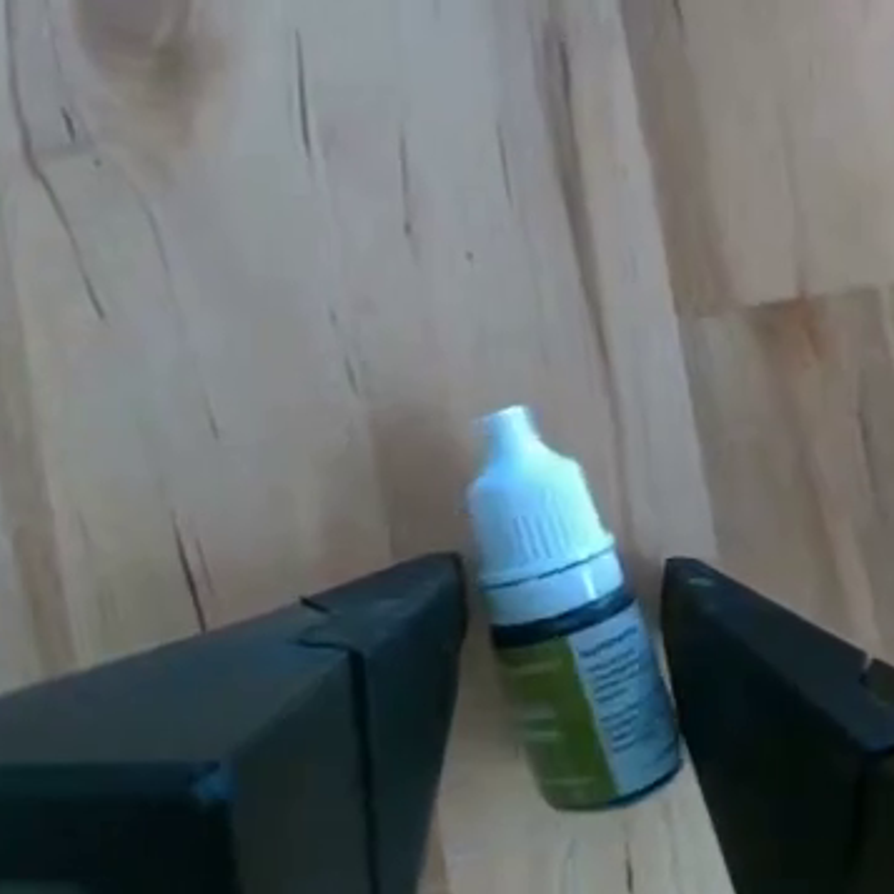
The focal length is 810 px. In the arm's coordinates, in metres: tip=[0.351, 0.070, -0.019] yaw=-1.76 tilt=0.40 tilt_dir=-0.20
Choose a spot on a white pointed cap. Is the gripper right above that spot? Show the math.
White pointed cap: at (537, 512)
Spot straight below the gripper: (573, 587)
Offset right in the picture ≈ -0.005 m
Offset up in the picture ≈ 0.011 m
Picture right, in the arm's axes = (cos(yaw), sin(yaw)) = (cos(-1.76), sin(-1.76)) = (-0.188, -0.982)
Picture up, in the arm's axes = (-sin(yaw), cos(yaw)) = (0.982, -0.188)
Move = offset right × picture right + offset up × picture up = -0.005 × (-0.188, -0.982) + 0.011 × (0.982, -0.188) = (0.012, 0.003) m
Goal = tip + move = (0.351, 0.070) + (0.012, 0.003) = (0.363, 0.073) m
Length of the move = √(0.012² + 0.003²) = 0.012 m
Lined up (within 0.02 m)? 0.012 < 0.02, so yes
